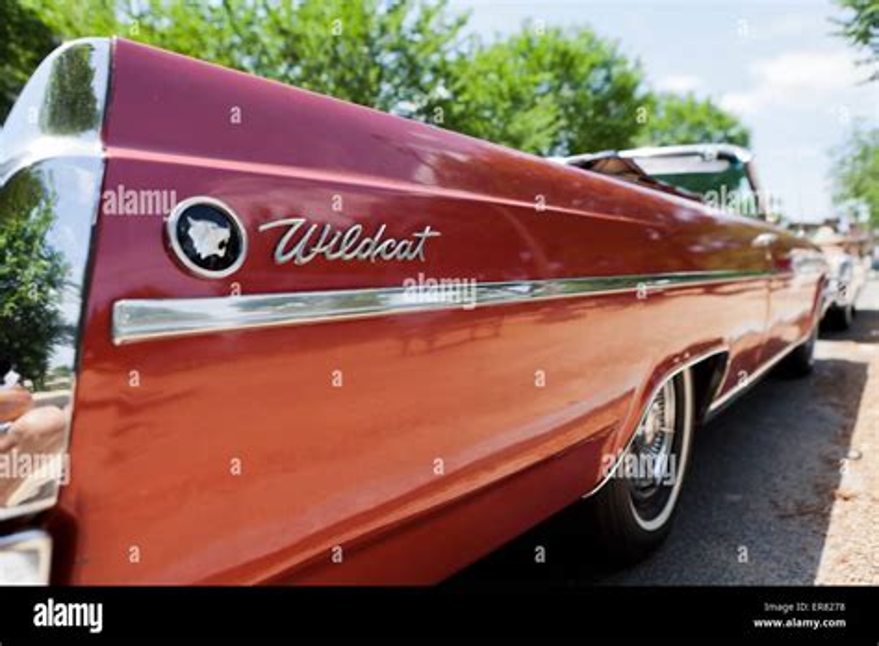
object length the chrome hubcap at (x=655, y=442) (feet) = 1.2
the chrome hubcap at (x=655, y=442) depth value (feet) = 9.8
